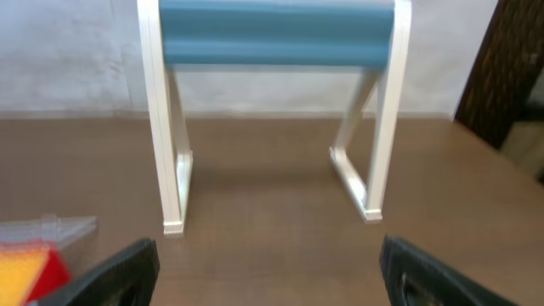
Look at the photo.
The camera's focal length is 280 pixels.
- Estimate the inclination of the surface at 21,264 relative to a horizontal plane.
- Approximately 3 deg
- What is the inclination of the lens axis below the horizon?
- Approximately 36 deg
